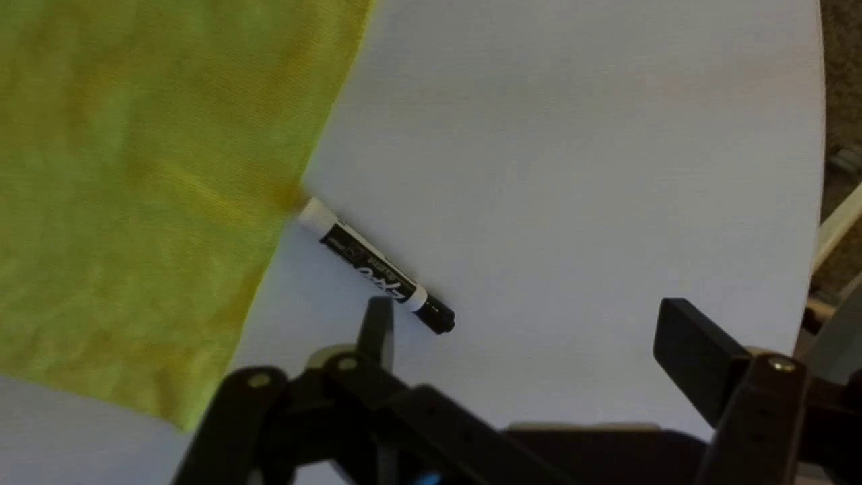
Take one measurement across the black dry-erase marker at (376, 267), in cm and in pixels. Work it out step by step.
True size: about 12.1 cm
Endpoints: (303, 207), (450, 329)
Size in the image = sqrt((450 - 303)^2 + (329 - 207)^2) = 191 px
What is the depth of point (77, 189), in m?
0.266
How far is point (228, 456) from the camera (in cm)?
8.6
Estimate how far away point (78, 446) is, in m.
0.351
